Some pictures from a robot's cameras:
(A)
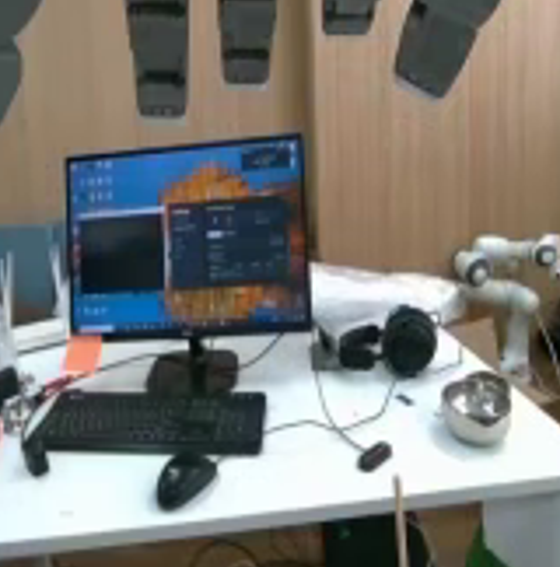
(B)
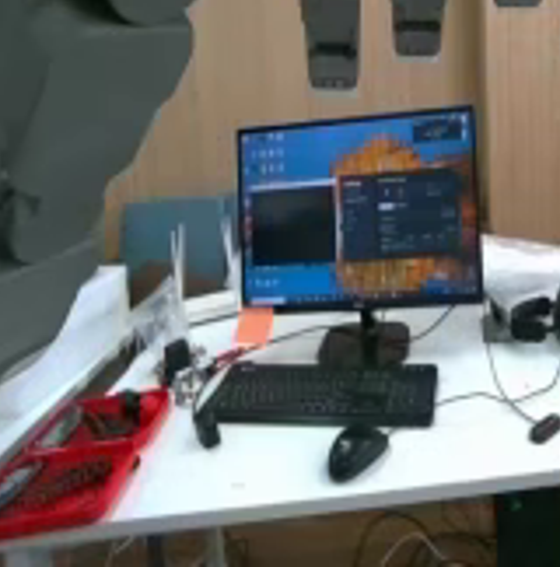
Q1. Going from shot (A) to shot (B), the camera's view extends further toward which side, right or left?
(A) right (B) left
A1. (B)

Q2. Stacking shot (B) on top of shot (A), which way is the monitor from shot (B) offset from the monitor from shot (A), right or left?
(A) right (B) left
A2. (A)

